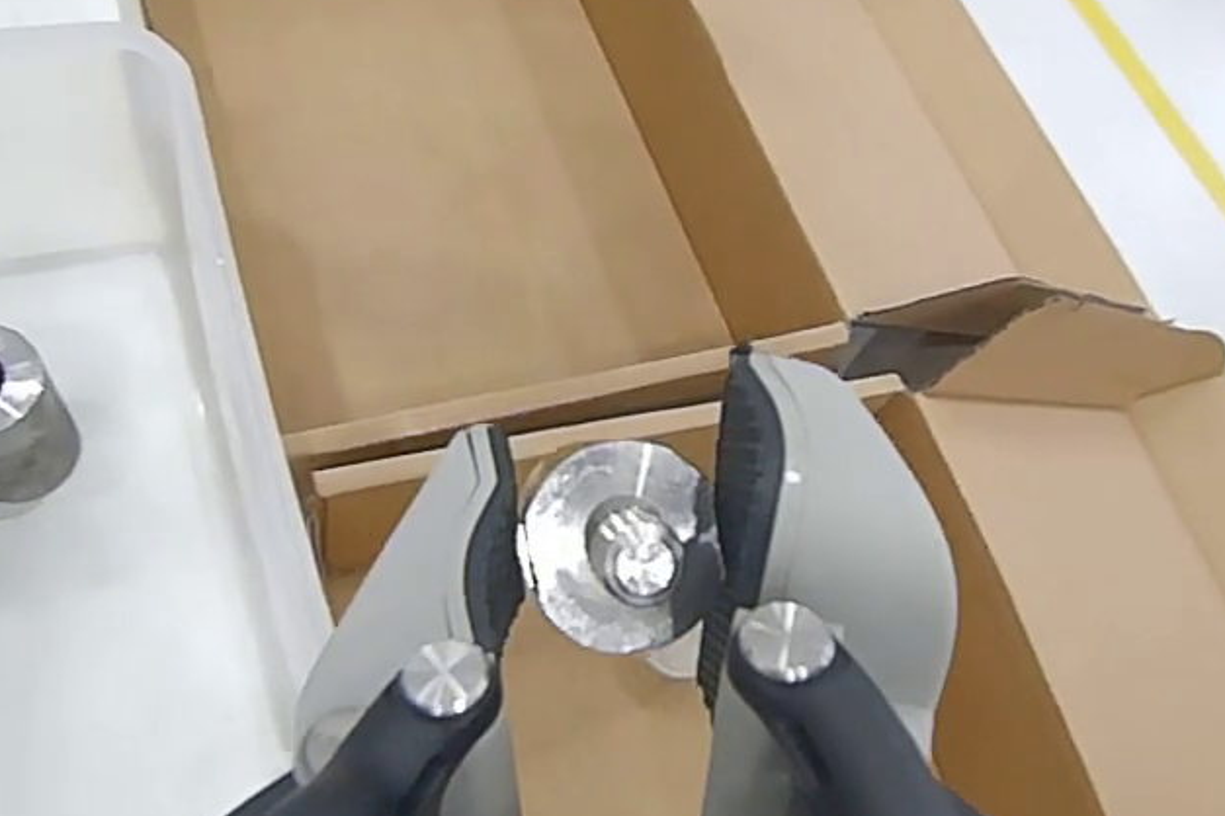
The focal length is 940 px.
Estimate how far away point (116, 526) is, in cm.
30.8
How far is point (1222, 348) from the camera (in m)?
0.459
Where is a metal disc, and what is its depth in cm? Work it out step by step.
Position in the image: (608, 537)
Opposite edges: (606, 652), (615, 442)
Size in the image = sqrt((615 - 606)^2 + (652 - 442)^2) = 210 px
Real size: about 2.7 cm
Depth = focal length * real size / size in the image = 940 * 2.7 / 210 = 12.1 cm
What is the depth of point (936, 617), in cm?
9.7
